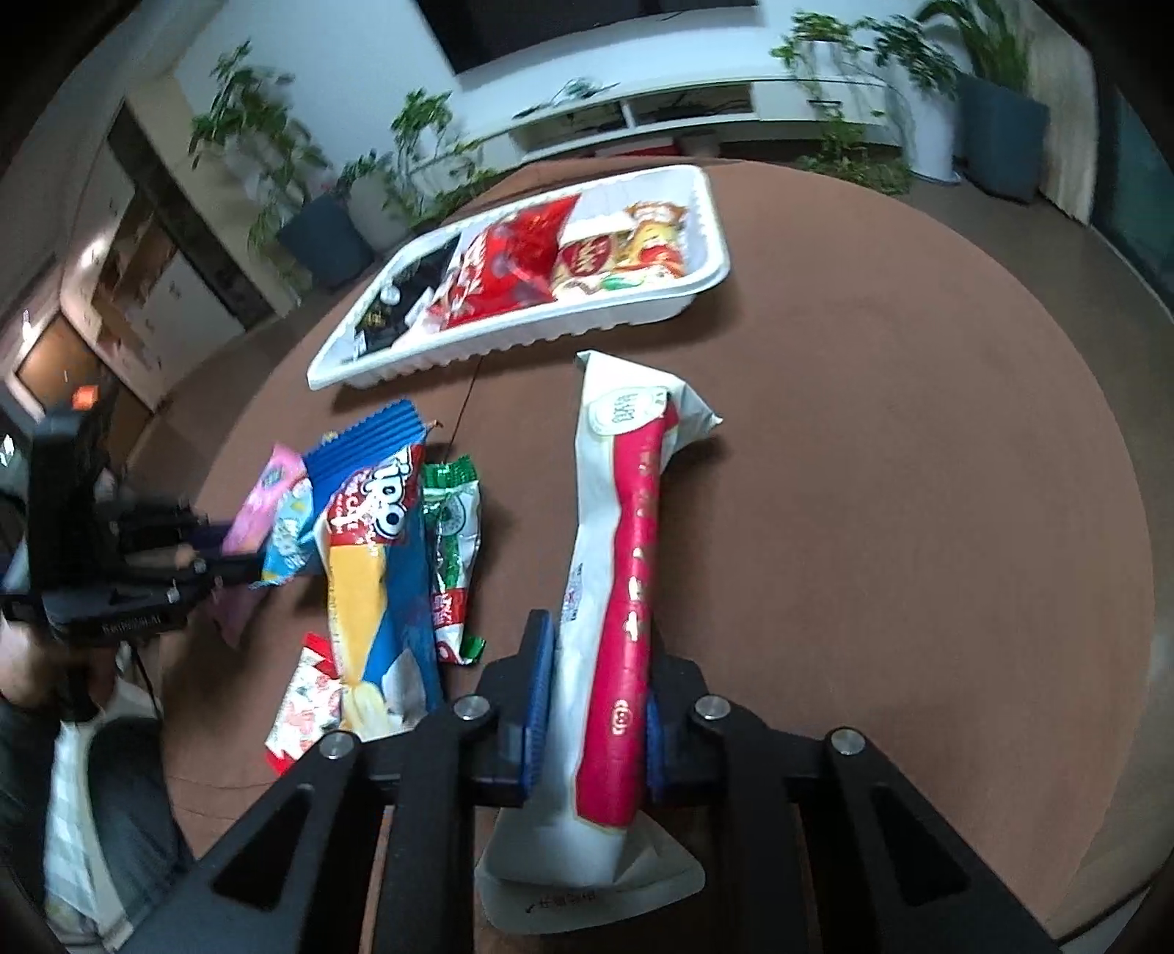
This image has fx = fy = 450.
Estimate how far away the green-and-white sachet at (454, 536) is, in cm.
17.1
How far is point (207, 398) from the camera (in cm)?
216.1
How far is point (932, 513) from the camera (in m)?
0.126
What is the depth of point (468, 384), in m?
0.241
